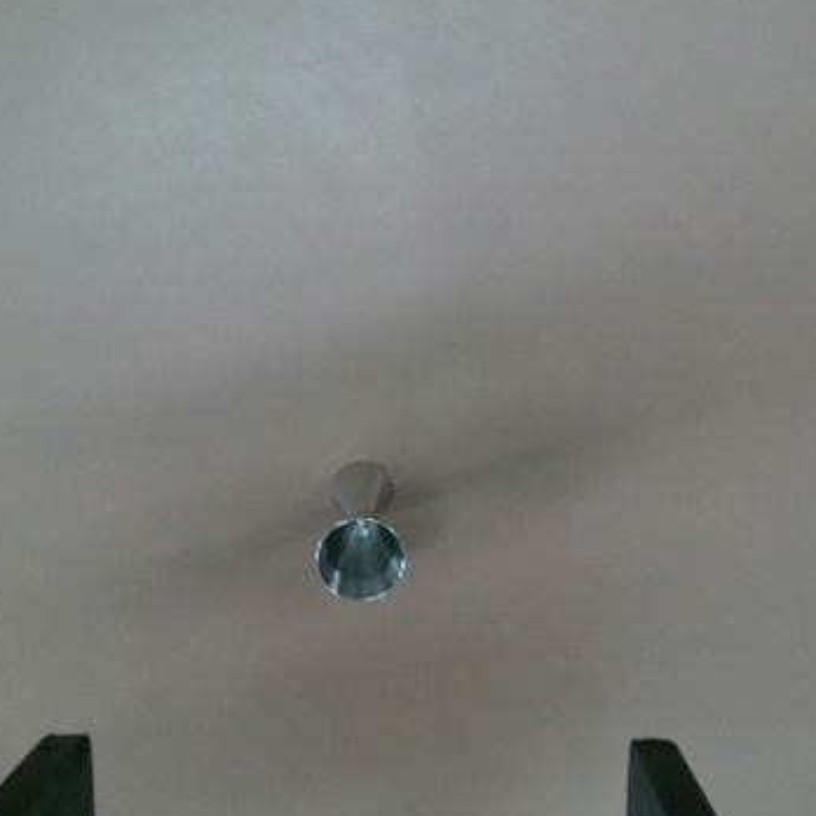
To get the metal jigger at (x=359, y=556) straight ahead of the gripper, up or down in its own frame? Down.
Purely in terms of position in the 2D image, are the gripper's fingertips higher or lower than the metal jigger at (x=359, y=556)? Lower.
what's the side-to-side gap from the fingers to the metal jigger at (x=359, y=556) 2.5 centimetres to the left.
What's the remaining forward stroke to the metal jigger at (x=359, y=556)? Roughly 33.6 centimetres.
